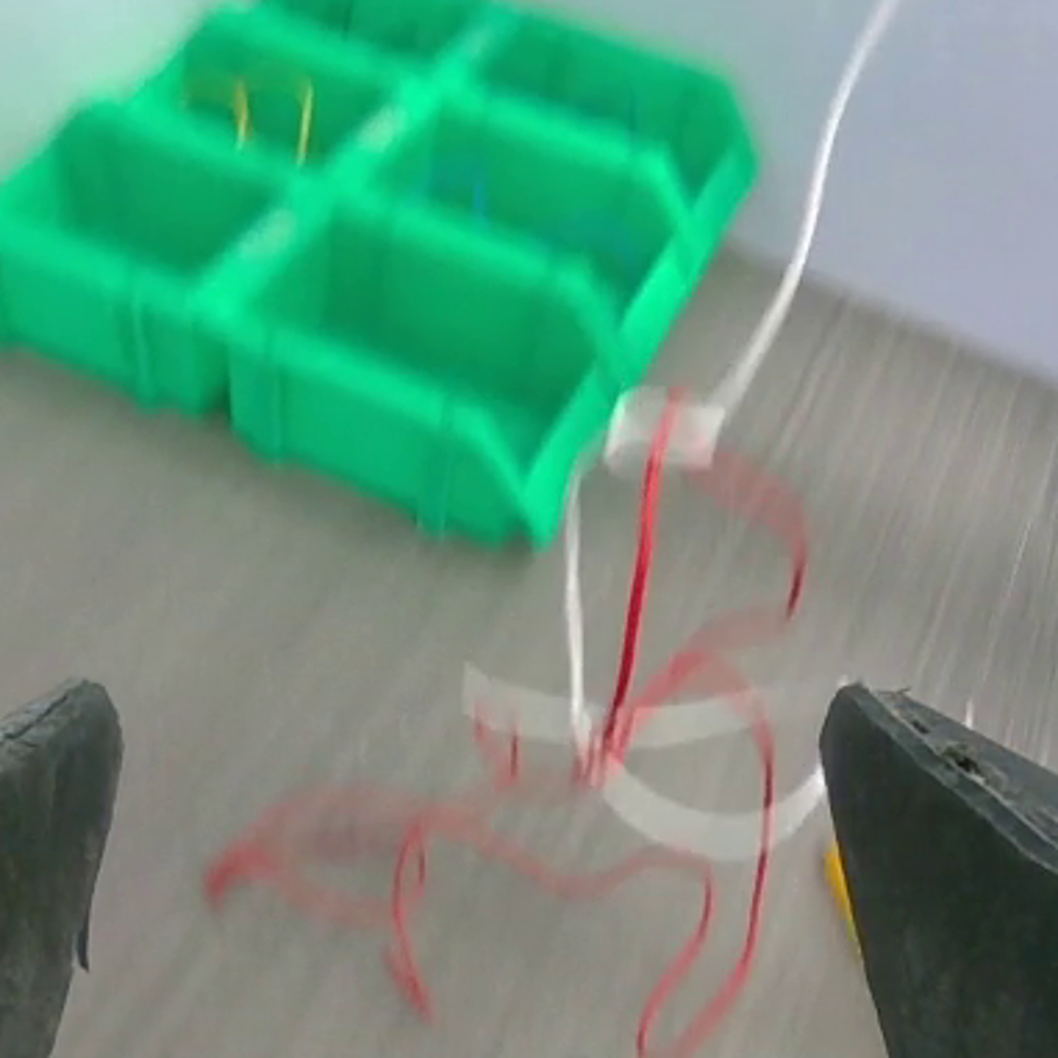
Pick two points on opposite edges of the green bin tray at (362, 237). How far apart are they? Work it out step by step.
Physical span ≈ 31.9 cm
Edge pixels: (107, 98), (661, 341)
Span in the image = √((661 - 107)² + (341 - 98)²) = 605 px
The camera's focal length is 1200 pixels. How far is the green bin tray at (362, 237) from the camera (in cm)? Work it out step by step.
Depth = focal length · physical span / span in the image = 1200 · 31.9 / 605 = 63.3 cm
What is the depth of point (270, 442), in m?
0.583
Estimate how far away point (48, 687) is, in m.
0.499
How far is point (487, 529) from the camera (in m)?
0.568
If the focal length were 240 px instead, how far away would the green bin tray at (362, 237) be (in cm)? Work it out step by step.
Depth = focal length · physical span / span in the image = 240 · 31.9 / 605 = 12.7 cm
